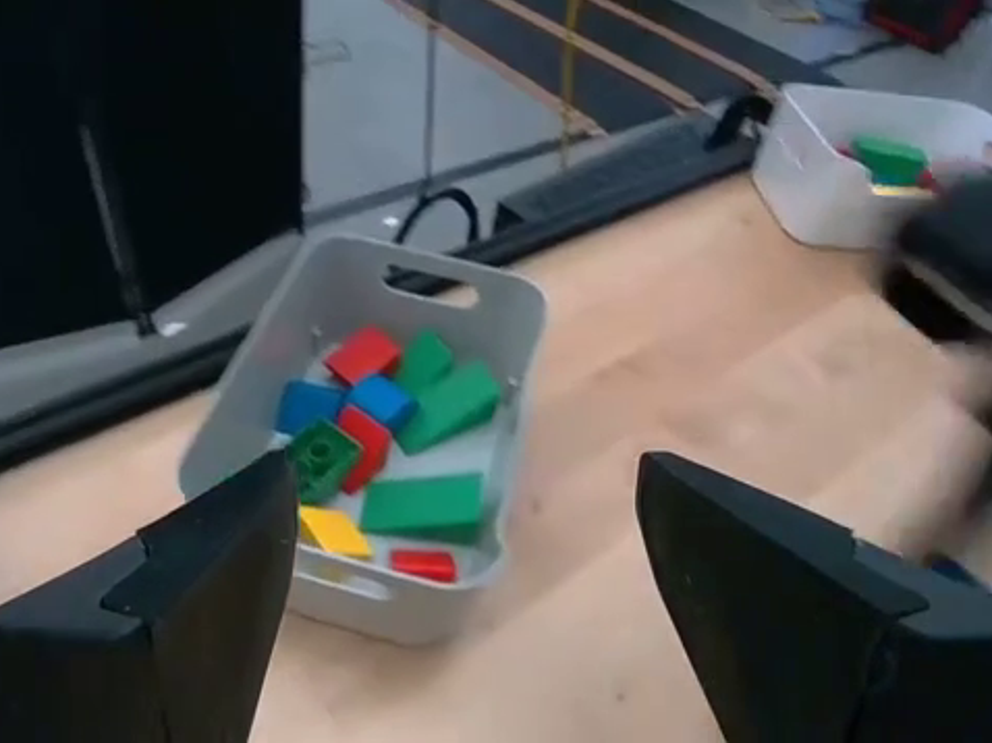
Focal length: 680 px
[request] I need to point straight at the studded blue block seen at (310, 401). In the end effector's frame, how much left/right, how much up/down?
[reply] 0.066 meters left; 0.090 meters down
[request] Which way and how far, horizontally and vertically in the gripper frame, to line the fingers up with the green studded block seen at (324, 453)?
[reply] 0.055 meters left; 0.107 meters down
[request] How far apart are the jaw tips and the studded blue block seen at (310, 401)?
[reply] 0.284 meters
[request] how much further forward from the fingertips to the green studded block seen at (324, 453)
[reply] 0.229 meters
